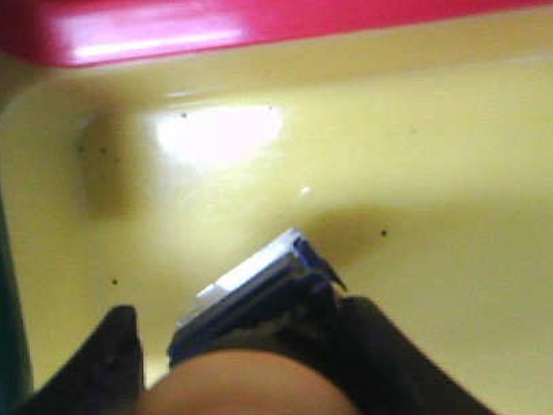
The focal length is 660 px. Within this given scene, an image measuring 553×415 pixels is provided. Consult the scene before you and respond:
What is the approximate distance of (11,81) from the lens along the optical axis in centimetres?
14.7

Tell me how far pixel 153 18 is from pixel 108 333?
0.243 feet

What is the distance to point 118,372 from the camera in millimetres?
91

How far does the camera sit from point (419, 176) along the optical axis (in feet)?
0.583

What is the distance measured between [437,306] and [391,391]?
0.333 feet

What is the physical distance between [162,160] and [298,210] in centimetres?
4.0

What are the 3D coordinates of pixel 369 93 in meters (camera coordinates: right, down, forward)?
(0.024, -0.030, 0.174)

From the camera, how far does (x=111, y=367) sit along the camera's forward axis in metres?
0.091

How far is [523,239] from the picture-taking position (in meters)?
0.179

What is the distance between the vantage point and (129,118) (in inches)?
7.10

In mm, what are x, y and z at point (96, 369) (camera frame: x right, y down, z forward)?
(-24, 22, 90)

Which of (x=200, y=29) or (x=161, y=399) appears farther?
(x=200, y=29)

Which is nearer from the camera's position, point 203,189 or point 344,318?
point 344,318

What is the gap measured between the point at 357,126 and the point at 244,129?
0.099 feet

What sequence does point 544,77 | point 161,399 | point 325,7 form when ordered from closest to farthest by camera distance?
1. point 161,399
2. point 325,7
3. point 544,77

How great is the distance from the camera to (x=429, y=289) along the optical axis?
0.183 metres

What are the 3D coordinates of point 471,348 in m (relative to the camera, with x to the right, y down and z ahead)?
(0.052, 0.038, 0.186)

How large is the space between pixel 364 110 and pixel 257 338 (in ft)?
0.291

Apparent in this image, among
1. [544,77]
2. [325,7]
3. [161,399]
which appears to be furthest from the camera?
[544,77]

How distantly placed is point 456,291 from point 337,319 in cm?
7.8

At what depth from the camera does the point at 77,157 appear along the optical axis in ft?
0.599

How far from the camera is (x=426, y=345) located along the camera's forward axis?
187mm

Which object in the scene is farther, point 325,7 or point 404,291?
point 404,291
